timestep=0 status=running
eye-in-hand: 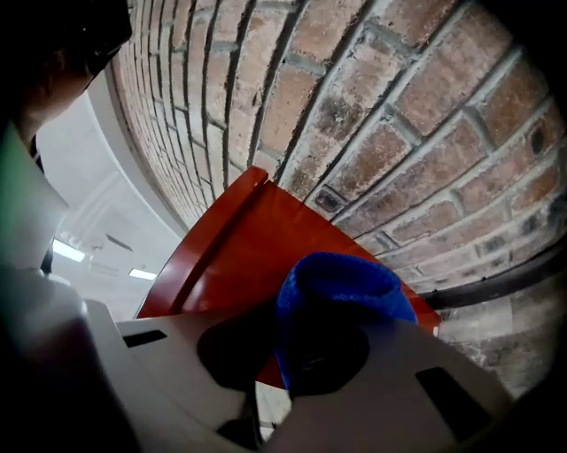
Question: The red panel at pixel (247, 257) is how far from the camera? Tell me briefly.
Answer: 0.111 meters.

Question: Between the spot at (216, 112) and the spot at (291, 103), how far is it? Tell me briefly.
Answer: Around 0.134 meters.

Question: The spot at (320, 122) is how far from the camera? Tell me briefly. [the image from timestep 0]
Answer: Depth: 0.124 meters.

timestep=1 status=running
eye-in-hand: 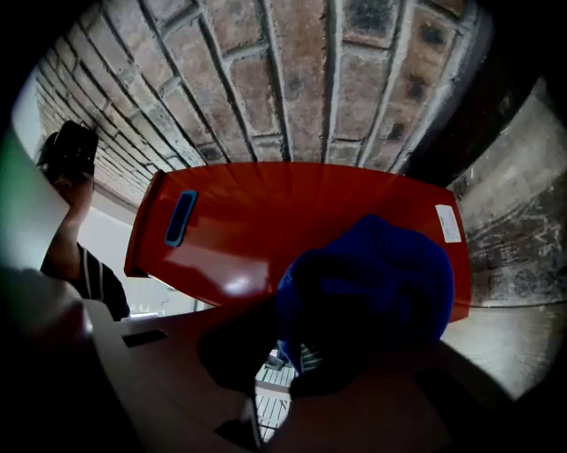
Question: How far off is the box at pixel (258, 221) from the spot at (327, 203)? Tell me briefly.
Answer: ~0.073 meters

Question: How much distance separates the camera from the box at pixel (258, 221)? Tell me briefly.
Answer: 0.135 meters.

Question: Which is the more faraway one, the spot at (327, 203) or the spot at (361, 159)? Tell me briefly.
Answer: That's the spot at (361, 159).

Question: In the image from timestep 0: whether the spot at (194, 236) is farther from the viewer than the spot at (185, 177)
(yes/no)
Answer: No

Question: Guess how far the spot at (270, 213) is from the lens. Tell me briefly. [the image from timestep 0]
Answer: That's 0.136 meters.

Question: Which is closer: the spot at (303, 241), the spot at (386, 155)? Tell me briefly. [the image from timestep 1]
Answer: The spot at (303, 241) is closer.

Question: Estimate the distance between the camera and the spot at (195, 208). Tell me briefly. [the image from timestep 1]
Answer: Close to 0.153 meters.

